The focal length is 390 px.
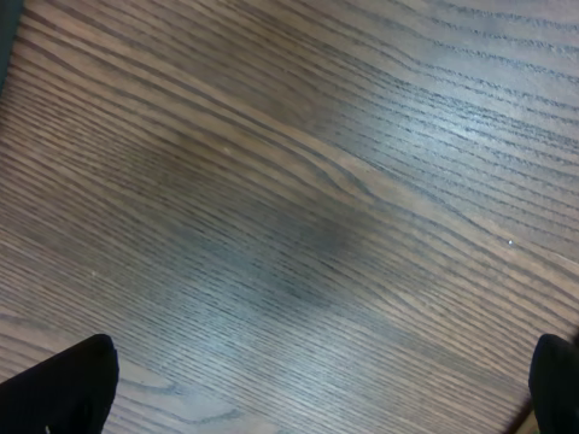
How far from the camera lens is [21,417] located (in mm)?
69

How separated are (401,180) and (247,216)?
0.262ft

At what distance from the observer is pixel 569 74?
17.3cm

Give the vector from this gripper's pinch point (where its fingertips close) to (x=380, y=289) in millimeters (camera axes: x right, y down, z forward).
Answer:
(43, 5, 112)

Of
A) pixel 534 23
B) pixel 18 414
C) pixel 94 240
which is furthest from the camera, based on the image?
pixel 94 240

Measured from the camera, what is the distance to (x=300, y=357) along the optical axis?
0.725 feet

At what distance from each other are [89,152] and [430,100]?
0.561ft

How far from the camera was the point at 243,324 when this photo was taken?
220mm

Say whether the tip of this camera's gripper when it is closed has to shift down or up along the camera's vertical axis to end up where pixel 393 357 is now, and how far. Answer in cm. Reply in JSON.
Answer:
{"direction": "down", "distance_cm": 4.5}

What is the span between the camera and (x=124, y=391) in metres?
0.239

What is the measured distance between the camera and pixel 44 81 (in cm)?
19.9

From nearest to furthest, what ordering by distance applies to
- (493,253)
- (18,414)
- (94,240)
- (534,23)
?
(18,414) < (534,23) < (493,253) < (94,240)

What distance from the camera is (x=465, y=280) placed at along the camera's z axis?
20.0 cm

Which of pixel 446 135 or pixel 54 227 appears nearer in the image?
pixel 446 135

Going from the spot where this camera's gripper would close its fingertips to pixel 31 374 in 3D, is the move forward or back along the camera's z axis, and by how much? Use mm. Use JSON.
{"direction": "back", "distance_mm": 20}

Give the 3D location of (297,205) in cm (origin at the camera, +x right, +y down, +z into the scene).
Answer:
(0.4, -0.6, 20.0)

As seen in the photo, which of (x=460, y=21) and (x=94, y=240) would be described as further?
(x=94, y=240)

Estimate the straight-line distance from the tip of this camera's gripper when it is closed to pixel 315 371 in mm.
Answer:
139

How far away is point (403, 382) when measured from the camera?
21.8 cm

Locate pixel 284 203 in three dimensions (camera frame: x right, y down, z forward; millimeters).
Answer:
(-2, -7, 201)

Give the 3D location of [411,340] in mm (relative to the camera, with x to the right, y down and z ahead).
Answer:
(68, 68, 212)

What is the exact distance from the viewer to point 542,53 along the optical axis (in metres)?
0.172

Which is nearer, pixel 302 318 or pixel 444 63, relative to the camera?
pixel 444 63

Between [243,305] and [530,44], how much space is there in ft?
0.632

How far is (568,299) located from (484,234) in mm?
60

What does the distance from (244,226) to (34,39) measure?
0.439ft

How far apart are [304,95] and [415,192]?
0.237ft
